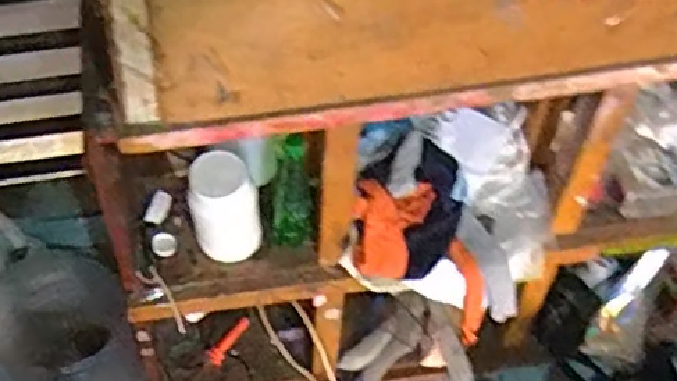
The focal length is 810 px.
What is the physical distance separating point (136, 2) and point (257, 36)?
0.131 m

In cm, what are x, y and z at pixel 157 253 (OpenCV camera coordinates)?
(-27.5, 9.7, 120.7)

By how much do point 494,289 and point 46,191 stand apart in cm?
92.4

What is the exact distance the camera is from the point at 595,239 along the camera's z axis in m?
1.297

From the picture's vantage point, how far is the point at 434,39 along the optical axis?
0.892 metres

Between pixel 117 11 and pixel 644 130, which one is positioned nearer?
pixel 117 11

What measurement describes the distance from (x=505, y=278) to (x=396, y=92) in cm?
42.1

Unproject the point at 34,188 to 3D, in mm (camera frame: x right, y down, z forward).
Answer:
(-629, -5, 1608)

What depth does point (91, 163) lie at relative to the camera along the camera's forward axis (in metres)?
1.016

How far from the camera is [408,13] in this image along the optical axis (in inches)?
33.88

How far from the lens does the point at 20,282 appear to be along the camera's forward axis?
139.1 cm

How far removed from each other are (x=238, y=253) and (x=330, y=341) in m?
0.257

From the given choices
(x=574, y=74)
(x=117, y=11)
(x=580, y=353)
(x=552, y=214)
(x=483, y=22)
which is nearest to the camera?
(x=117, y=11)

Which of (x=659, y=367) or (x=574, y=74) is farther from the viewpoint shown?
(x=659, y=367)

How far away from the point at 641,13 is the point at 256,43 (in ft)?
1.383

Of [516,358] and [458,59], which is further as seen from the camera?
[516,358]

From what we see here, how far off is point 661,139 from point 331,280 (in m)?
0.516

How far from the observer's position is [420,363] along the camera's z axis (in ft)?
4.931

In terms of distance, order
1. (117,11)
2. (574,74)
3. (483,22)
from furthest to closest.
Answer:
(574,74) > (483,22) > (117,11)

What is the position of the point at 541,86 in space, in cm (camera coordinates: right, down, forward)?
(23.2, -12.0, 98.4)

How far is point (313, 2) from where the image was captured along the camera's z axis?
822 mm

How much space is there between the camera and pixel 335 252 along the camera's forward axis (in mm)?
1202

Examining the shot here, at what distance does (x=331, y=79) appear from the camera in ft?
2.980
